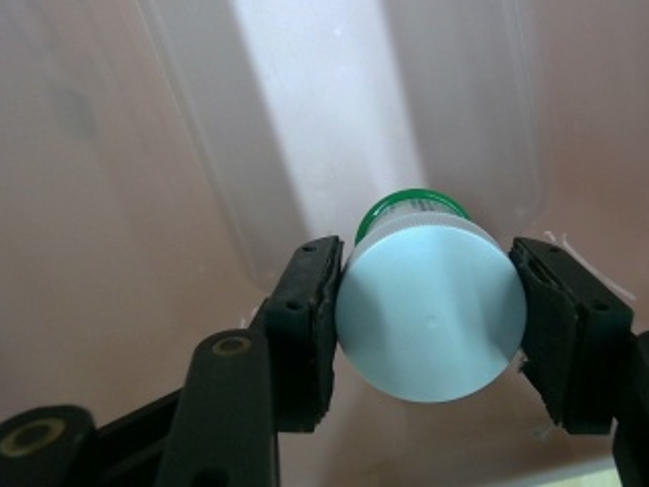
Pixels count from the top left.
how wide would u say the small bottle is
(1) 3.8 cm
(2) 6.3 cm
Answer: 1
